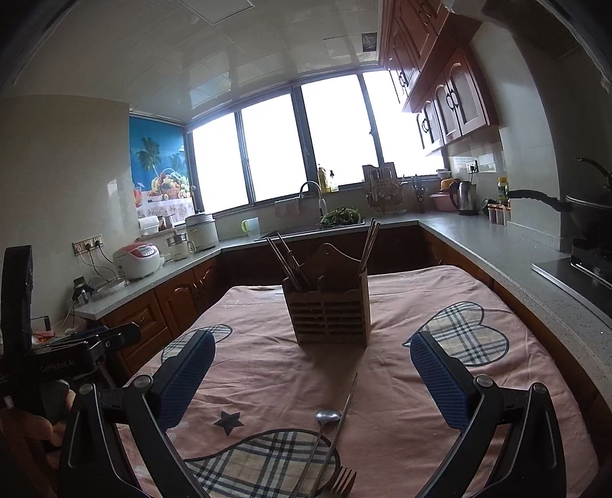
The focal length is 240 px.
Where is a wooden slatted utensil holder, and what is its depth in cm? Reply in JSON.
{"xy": [330, 313], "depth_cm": 41.4}
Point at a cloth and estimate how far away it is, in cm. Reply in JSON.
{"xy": [396, 438], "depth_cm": 20.5}
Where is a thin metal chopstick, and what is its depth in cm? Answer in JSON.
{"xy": [336, 434], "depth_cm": 23.2}
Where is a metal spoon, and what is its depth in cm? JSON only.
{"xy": [326, 417], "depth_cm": 26.2}
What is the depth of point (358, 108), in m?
1.876
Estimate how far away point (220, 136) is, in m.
2.206
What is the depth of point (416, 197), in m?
1.641
